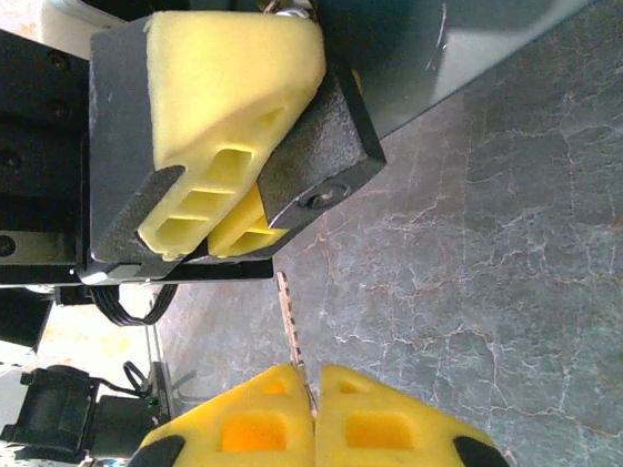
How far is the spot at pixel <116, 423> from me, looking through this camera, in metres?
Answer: 0.45 metres
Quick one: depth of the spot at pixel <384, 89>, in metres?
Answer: 0.11 metres
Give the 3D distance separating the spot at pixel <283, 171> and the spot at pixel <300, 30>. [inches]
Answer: 1 inch
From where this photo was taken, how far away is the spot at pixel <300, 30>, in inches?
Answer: 3 inches
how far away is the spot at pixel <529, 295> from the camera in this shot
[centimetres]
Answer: 14 centimetres
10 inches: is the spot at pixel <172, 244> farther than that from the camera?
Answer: Nope
